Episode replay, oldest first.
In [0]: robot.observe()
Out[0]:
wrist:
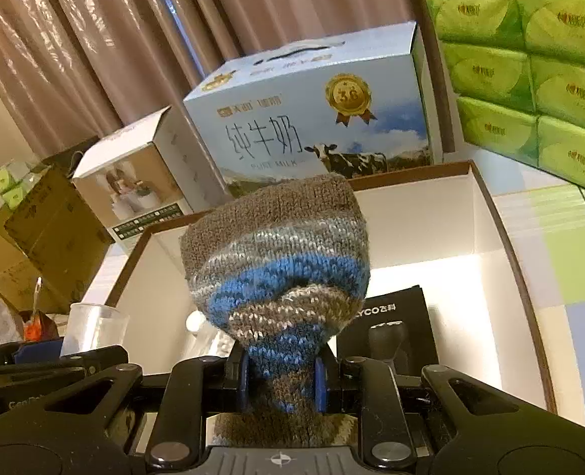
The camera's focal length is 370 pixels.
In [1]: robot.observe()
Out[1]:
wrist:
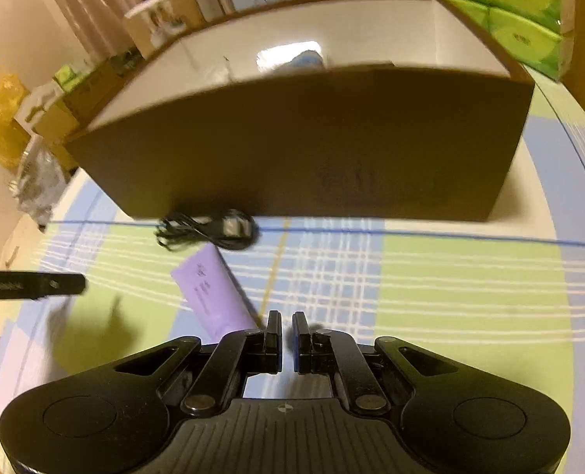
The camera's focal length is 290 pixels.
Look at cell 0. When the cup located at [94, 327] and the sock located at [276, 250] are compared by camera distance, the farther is the cup.
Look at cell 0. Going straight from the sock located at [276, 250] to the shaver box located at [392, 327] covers 9 in.
